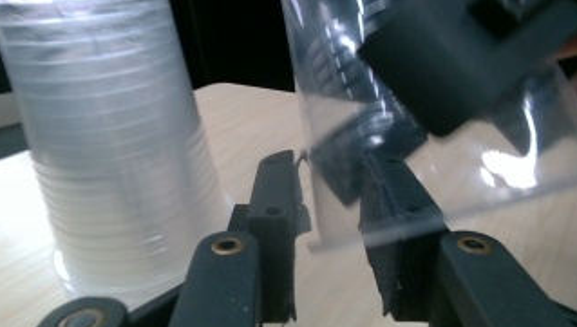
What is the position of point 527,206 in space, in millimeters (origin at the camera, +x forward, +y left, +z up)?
(308, -189, -34)

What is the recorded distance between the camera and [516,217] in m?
0.30

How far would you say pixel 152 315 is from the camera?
0.07m

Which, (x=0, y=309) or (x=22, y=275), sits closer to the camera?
(x=0, y=309)

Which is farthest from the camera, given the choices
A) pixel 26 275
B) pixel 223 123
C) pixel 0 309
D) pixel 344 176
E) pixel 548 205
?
pixel 223 123

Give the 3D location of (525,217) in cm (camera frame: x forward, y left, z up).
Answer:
(29.6, -18.0, -4.1)

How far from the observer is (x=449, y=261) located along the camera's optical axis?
0.239ft

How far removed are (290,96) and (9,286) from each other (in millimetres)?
428

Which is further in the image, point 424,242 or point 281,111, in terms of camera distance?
point 281,111

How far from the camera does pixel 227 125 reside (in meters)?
0.51

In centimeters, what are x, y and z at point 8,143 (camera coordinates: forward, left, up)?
(112.5, 81.1, 5.8)

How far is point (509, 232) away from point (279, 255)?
0.847 ft

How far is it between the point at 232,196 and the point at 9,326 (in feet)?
0.59

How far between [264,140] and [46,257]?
9.75 inches

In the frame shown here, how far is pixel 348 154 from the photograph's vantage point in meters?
0.13

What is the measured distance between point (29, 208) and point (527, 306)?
1.325 feet

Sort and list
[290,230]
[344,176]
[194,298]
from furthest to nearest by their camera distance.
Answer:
[344,176] > [290,230] > [194,298]

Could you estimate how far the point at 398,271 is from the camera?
85mm

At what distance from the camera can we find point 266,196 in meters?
0.09

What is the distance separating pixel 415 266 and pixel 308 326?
0.16 m

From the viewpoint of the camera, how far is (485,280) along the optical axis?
66 mm

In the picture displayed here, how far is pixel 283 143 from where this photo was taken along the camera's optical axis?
44.6cm

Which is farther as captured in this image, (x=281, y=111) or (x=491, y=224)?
(x=281, y=111)
